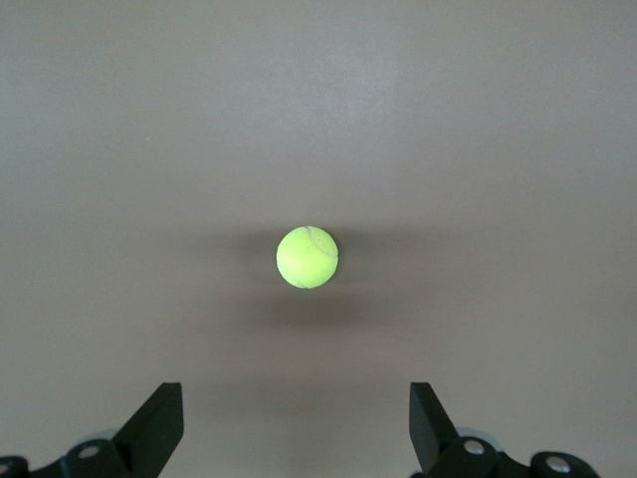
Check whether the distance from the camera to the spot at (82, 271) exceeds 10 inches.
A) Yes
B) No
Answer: A
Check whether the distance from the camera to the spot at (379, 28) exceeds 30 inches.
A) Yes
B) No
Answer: B
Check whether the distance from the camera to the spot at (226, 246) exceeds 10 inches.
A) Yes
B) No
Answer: A
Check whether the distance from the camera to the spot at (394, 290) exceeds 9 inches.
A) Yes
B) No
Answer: A
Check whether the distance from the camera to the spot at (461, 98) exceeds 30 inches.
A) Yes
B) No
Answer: B
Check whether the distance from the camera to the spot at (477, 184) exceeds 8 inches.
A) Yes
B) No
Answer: A
